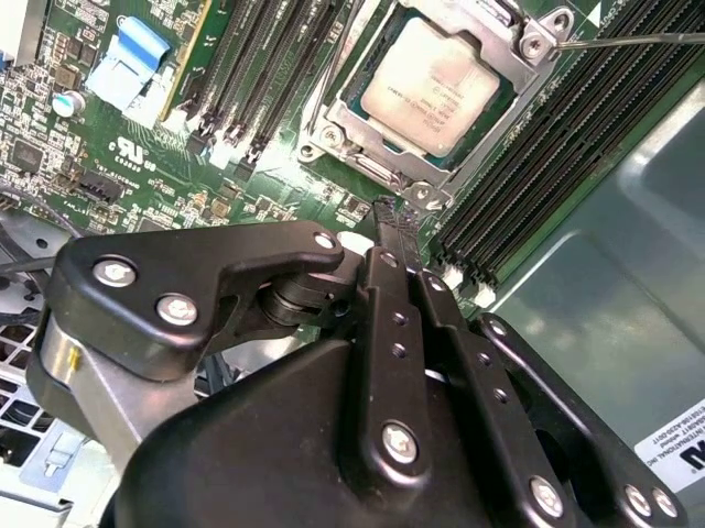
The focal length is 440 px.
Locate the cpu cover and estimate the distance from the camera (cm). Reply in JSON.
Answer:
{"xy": [336, 124], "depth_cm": 17.6}

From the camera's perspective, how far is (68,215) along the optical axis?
0.667 ft

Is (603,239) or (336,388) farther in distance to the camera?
(603,239)

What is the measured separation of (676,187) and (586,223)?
0.036 m

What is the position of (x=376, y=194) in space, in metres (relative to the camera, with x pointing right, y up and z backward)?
(0.012, 0.031, -0.198)

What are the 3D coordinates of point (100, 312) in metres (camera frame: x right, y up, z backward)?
(-0.038, -0.008, -0.066)

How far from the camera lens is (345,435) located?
67 millimetres

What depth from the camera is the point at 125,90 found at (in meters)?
0.168

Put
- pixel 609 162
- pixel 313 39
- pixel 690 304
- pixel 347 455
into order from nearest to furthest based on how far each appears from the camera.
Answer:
pixel 347 455, pixel 690 304, pixel 313 39, pixel 609 162

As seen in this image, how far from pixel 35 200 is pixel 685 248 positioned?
0.872 feet

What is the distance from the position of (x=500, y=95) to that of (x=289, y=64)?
0.274 ft

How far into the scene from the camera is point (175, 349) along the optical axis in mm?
67

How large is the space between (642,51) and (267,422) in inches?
7.53

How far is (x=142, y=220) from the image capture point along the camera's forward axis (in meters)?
0.205

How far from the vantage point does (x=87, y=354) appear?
0.225ft

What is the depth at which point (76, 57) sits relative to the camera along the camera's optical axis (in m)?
0.166

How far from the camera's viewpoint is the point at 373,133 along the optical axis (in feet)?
0.580

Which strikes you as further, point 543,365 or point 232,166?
point 232,166

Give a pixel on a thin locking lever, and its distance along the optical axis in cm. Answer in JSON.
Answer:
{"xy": [629, 41], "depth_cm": 13.0}
